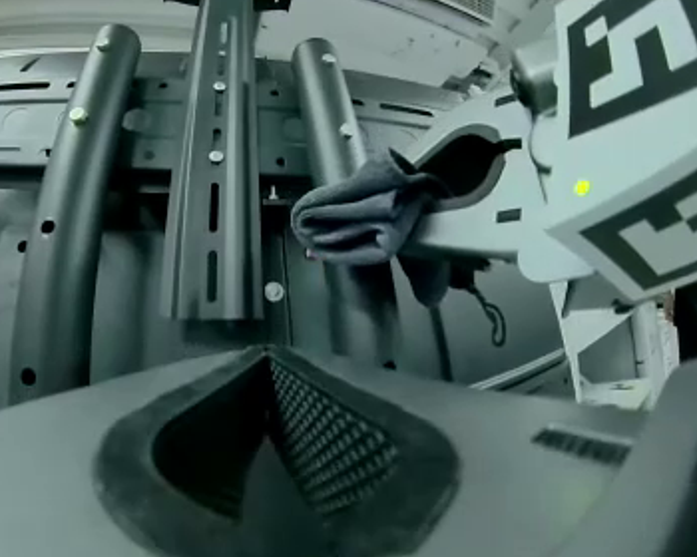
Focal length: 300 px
Prompt: Compare the depth of the surface at (196, 394) and the surface at (427, 263). Which is farther? Answer in a sentence.
Response: Of the surface at (196, 394) and the surface at (427, 263), the more distant from the viewpoint is the surface at (427, 263).

Prompt: Between the surface at (301, 62) and the surface at (377, 251), what's closest to the camera? Answer in a sentence.
Response: Of the surface at (301, 62) and the surface at (377, 251), the lower depth value goes to the surface at (377, 251).

Prompt: Guess how far the surface at (325, 201) is from the lens. Answer in a sentence.
Response: The range from the camera to the surface at (325, 201) is 155 mm.

